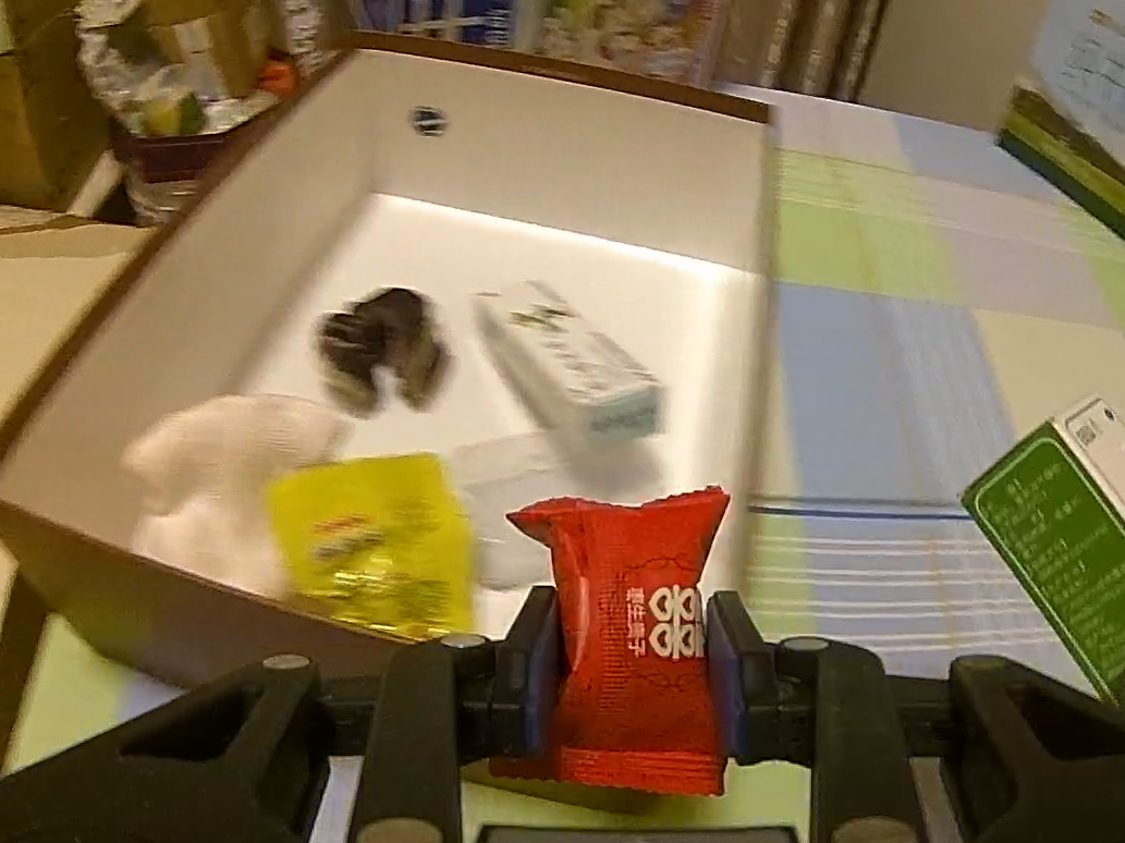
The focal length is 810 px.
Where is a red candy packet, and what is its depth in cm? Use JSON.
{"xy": [632, 646], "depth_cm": 13.2}
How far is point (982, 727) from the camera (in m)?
0.07
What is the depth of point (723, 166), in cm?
44.2
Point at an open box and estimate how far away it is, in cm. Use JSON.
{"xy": [257, 221], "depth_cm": 35.5}
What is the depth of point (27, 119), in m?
0.78
